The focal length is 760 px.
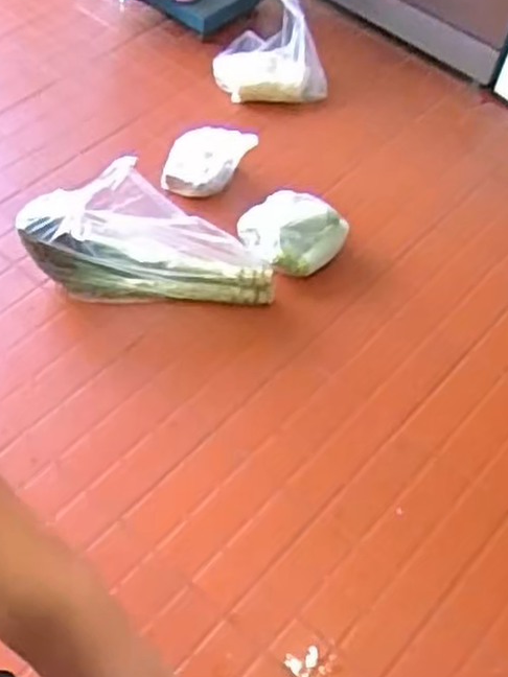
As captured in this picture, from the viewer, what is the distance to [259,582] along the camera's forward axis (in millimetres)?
1454

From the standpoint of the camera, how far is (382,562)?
1.53m

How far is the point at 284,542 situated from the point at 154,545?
0.27 metres

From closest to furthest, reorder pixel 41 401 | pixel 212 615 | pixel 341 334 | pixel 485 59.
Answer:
pixel 212 615, pixel 41 401, pixel 341 334, pixel 485 59

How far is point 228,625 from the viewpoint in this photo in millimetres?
1405

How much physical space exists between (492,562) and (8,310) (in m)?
1.22

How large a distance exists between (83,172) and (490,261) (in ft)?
3.73

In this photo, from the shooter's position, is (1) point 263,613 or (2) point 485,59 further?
(2) point 485,59

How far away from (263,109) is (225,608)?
1484 mm

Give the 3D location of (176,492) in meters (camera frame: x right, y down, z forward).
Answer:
(-0.165, 0.327, 1.559)

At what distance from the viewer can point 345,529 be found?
5.073ft

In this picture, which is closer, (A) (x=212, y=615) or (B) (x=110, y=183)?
(A) (x=212, y=615)

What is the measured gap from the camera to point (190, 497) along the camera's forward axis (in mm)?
1558

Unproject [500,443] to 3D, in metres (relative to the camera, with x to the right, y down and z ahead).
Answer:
(0.540, 0.236, 1.672)

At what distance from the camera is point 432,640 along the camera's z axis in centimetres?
145.2

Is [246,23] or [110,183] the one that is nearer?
[110,183]

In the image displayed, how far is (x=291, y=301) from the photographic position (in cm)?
192.7

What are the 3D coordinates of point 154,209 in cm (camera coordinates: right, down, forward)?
(-23.1, -28.9, 175.1)

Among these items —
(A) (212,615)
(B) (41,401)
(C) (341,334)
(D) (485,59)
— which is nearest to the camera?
(A) (212,615)

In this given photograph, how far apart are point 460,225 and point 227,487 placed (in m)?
1.00

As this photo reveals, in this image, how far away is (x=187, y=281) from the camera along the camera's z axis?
183.4 cm

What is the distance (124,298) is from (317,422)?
0.56m

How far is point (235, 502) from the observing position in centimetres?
155.7
